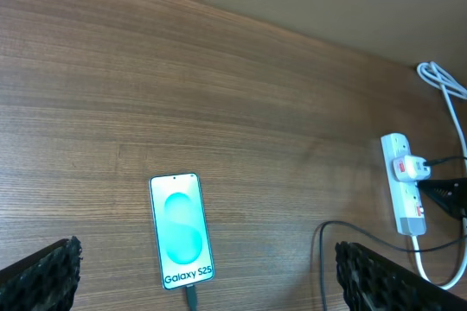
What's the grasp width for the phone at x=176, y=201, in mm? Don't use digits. Sixty-nine millimetres.
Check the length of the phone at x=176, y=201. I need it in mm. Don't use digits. One hundred forty-two millimetres.
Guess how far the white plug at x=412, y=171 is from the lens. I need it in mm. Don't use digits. Five hundred twenty-three millimetres.
